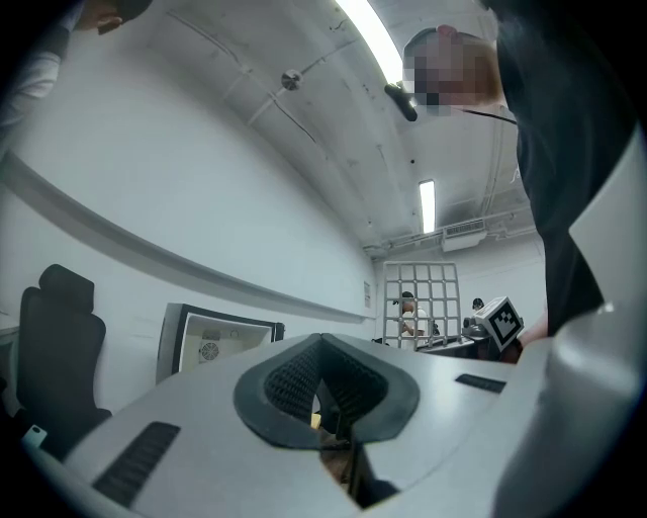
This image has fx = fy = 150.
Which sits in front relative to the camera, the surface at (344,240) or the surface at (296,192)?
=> surface at (296,192)
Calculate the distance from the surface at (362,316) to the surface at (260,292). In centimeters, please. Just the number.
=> 202
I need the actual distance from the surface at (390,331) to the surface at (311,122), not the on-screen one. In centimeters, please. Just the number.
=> 388
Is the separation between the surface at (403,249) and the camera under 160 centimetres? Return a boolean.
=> false
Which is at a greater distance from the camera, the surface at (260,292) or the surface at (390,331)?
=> surface at (390,331)
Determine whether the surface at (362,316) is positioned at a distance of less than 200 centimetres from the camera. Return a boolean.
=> false
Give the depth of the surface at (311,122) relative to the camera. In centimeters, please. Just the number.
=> 151
